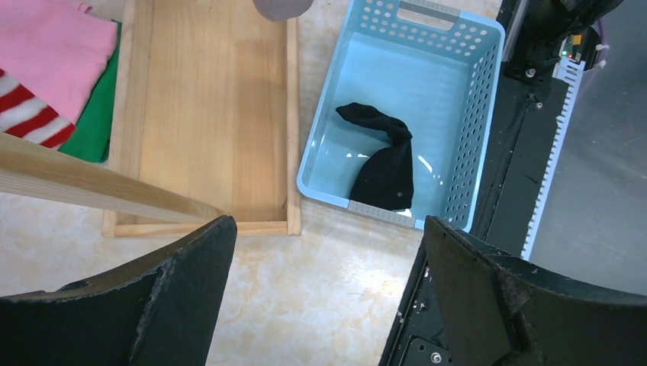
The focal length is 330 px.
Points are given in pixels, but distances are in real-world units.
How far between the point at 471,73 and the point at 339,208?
0.930ft

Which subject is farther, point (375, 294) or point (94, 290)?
point (375, 294)

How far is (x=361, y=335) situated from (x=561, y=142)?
1.332ft

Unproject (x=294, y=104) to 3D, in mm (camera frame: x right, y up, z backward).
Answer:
(-45, 103, -431)

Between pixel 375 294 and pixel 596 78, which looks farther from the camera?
pixel 596 78

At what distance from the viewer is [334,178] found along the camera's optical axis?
465mm

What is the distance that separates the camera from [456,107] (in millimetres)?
493

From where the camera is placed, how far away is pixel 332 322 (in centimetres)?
43.0

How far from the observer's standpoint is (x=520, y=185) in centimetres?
47.1

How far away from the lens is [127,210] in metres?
0.240

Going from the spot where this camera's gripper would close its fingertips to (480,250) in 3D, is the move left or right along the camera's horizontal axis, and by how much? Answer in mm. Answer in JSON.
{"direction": "right", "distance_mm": 47}

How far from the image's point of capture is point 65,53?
44.1cm

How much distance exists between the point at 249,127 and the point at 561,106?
474mm

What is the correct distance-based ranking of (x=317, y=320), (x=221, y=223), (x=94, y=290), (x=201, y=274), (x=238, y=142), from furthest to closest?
(x=238, y=142) > (x=317, y=320) > (x=221, y=223) > (x=201, y=274) > (x=94, y=290)

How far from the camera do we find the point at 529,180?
47.4 cm

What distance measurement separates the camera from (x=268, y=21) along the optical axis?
504mm

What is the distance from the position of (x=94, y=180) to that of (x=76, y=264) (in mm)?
330

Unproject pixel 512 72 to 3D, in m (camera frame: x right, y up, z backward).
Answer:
(0.280, 0.168, -0.499)

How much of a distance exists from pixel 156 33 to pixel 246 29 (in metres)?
0.135

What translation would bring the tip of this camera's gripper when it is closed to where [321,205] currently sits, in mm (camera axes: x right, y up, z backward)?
(-10, -12, -310)

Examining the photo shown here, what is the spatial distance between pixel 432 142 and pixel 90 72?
48.4 centimetres

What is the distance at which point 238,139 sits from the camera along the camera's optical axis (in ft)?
1.532

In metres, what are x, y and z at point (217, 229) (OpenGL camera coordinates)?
(-0.043, -0.018, -0.126)

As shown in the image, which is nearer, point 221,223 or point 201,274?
point 201,274

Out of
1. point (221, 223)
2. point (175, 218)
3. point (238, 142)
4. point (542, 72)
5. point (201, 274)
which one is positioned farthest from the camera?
point (542, 72)

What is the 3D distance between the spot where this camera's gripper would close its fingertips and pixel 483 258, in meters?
0.070

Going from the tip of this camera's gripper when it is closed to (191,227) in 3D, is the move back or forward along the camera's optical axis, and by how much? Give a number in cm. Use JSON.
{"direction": "forward", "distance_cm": 24.4}
